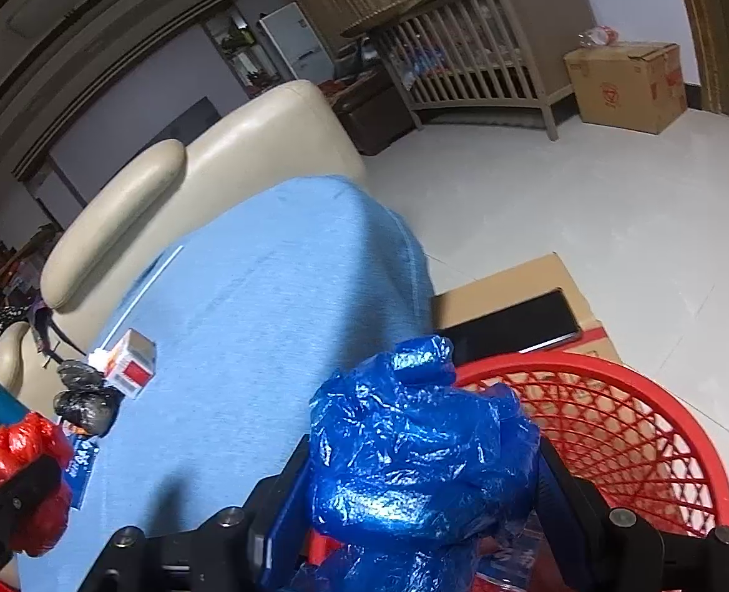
Depth reading at the spot at (240, 141)?
=> 0.836 meters
Camera-to-spot at (713, 405) range?
=> 0.516 meters
distance camera the spot at (394, 463)
=> 0.086 meters
